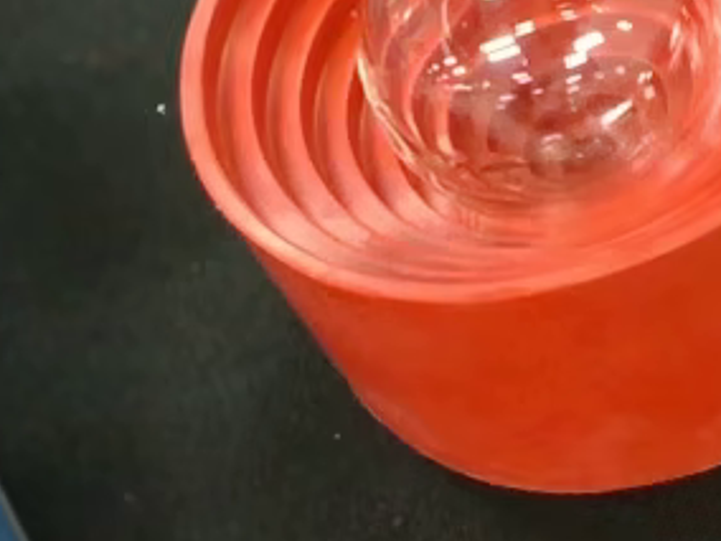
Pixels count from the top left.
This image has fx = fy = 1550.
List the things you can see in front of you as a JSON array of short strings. ["clear rounded glass vessel", "orange-red stand with stepped rings inside", "dark surface", "blue edge in the corner"]
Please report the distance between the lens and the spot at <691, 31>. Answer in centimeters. About 19.2 centimeters.
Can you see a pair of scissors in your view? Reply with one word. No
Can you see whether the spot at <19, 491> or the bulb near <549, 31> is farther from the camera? The spot at <19, 491>.
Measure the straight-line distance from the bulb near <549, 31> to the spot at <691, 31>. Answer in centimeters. About 1.9 centimeters.
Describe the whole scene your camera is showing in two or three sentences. A clear, rounded glass vessel sits in an orange-red holder whose inside is stepped in rings, and bright lights reflect off the glass. The holder stands on a dark surface with a few pale specks, and it is cut off by the right side of the view. A bit of something blue shows in the bottom-left corner.
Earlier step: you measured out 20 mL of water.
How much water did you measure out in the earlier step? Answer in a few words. 20 mL of water
